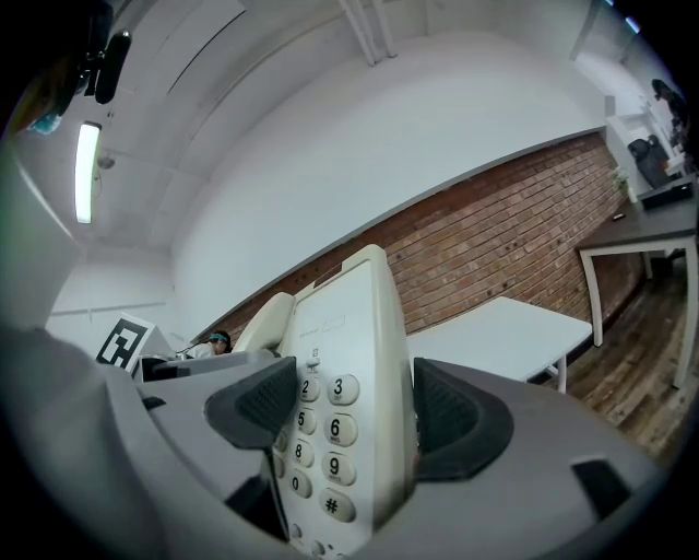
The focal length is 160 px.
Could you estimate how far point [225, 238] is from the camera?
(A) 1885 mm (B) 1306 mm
B
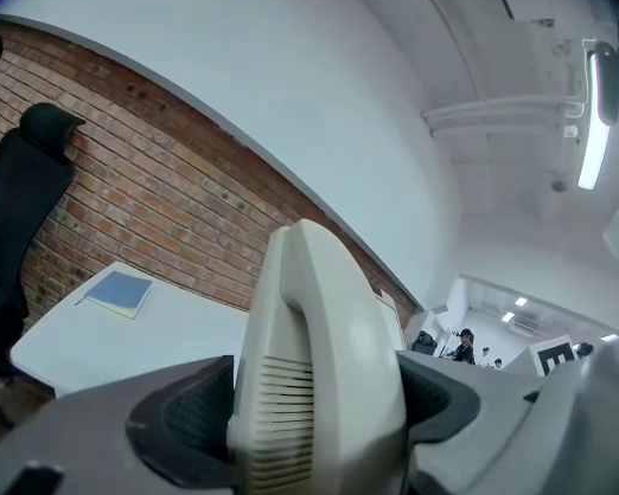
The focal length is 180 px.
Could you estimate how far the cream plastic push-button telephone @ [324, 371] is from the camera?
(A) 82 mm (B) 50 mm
B
